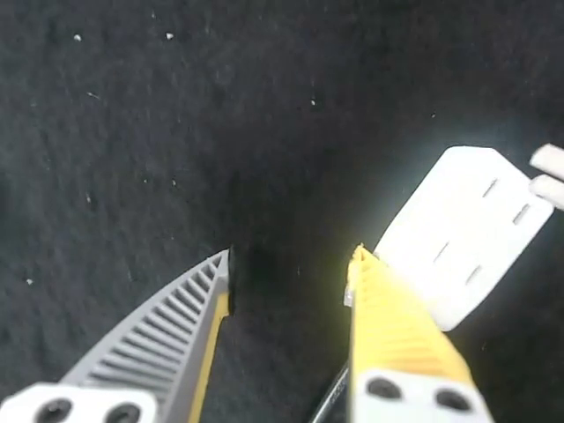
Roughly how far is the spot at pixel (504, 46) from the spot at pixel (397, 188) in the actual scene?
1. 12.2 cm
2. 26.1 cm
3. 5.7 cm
3.
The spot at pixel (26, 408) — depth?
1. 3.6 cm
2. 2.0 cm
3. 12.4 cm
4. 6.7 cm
4.
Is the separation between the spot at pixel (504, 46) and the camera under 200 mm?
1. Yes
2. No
1.
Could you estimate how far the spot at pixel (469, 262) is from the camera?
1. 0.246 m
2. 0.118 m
2.
